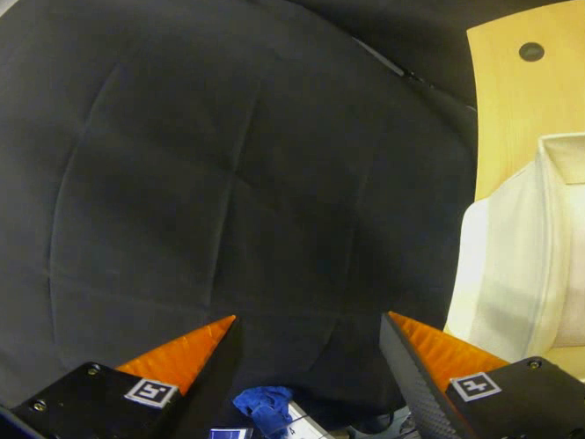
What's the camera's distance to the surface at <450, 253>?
89.6 centimeters.
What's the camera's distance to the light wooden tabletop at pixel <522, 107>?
34.7 centimeters.
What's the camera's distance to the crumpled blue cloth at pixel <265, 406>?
70.0 centimeters.
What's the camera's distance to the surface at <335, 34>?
63.7 centimeters.
